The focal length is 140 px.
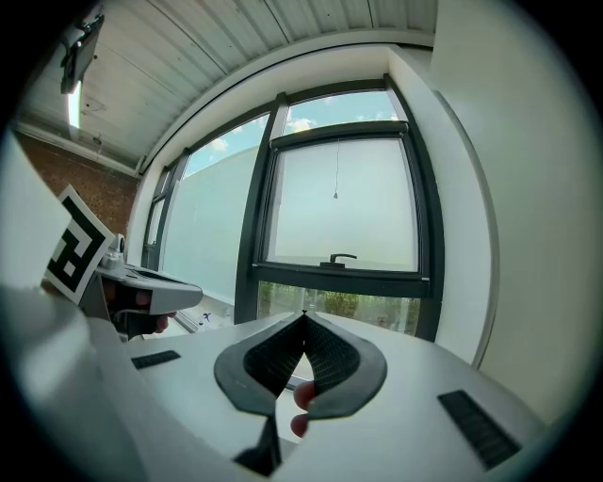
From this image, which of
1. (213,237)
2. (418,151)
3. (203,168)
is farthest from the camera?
(203,168)

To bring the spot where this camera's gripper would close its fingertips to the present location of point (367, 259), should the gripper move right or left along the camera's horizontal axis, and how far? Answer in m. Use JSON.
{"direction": "right", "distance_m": 0.309}

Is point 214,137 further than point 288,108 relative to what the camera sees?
Yes

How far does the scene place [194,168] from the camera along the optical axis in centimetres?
138.7

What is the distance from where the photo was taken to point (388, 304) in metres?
0.59

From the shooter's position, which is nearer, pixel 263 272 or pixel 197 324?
pixel 263 272

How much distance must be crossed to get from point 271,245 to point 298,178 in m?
0.44

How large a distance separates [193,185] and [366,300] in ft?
6.20

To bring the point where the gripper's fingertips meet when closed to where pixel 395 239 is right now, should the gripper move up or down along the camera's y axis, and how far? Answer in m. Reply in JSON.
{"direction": "up", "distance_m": 0.060}

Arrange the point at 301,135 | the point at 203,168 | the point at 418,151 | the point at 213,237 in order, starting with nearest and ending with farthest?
the point at 418,151 → the point at 301,135 → the point at 213,237 → the point at 203,168

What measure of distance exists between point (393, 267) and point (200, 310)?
5.006ft

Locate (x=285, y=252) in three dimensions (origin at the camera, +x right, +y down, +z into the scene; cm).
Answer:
(-10.8, 6.5, 78.4)

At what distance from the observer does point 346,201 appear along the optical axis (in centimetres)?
71.7

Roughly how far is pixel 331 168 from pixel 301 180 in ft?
0.61

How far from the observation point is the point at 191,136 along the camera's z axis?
1.36 metres

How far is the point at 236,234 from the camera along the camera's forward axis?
0.90 m

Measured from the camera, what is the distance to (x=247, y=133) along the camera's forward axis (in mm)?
1103

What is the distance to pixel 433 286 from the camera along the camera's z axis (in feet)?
1.43

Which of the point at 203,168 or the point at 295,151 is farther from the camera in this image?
the point at 203,168

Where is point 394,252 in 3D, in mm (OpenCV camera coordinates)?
(422, 55, 602)

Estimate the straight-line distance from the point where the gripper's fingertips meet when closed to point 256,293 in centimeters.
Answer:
78.5

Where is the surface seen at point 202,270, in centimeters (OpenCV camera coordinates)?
(-83.2, 24.1, 100.0)

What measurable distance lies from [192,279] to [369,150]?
1.66 metres

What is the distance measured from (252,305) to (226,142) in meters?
1.57

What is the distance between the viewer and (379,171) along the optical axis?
681mm

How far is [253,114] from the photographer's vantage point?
3.679ft

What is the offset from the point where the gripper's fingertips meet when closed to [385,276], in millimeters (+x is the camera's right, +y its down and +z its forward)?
(344, 93, 428)
